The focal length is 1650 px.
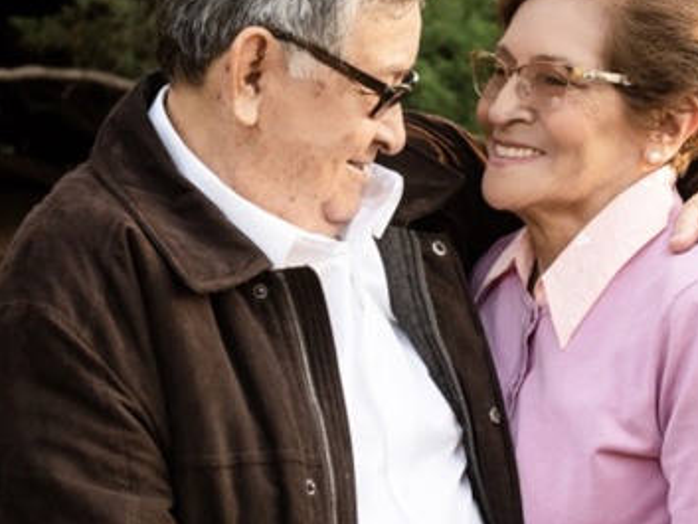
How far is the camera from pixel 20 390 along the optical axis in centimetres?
177

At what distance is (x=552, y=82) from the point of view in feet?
7.31

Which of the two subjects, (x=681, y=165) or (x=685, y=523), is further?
(x=681, y=165)

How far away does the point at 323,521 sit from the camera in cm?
194

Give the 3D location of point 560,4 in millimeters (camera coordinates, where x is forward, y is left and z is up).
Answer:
(2229, -283, 343)

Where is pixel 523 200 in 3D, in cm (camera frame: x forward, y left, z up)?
(227, -24, 8)

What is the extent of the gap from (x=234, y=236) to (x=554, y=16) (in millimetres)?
571

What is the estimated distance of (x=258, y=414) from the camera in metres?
1.91

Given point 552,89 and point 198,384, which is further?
point 552,89

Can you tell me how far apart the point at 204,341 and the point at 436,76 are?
29.7ft

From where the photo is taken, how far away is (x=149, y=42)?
10.4 m

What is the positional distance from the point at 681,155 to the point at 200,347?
86cm

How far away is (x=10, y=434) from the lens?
177cm

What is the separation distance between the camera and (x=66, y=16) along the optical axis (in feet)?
35.5

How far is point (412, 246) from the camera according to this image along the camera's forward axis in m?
2.27

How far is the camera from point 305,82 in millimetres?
2009

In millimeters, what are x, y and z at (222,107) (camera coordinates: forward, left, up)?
(2031, 154, 187)

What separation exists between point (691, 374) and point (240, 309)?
1.79ft

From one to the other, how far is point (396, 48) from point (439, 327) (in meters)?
0.39

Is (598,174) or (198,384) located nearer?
(198,384)

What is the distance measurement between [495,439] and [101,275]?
593mm
